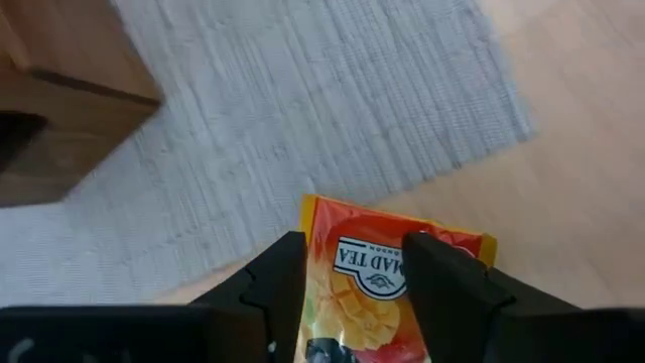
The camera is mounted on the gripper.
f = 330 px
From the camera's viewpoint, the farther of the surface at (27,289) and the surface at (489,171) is the surface at (27,289).
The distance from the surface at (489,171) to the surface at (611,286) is 4.8cm.
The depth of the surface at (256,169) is 12.6cm.
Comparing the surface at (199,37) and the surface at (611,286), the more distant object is the surface at (199,37).
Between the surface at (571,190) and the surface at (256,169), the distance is 10.5cm.
